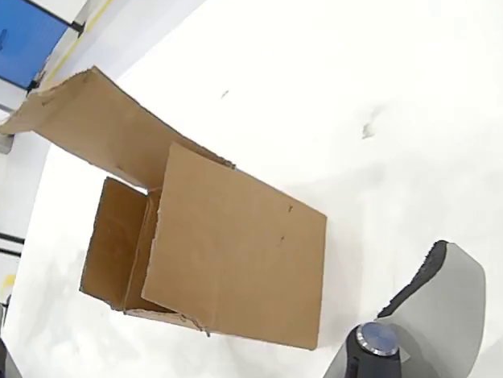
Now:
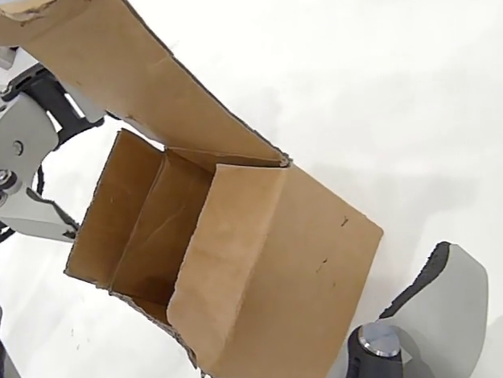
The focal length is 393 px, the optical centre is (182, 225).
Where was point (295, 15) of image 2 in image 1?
[208, 112]
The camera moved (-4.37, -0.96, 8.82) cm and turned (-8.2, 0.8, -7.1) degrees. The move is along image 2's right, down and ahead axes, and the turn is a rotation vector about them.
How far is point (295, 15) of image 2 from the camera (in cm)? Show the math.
Same point in image 1: (208, 112)
Lens distortion: too large to triangulate
Depth by eye ≈ 26.7 cm
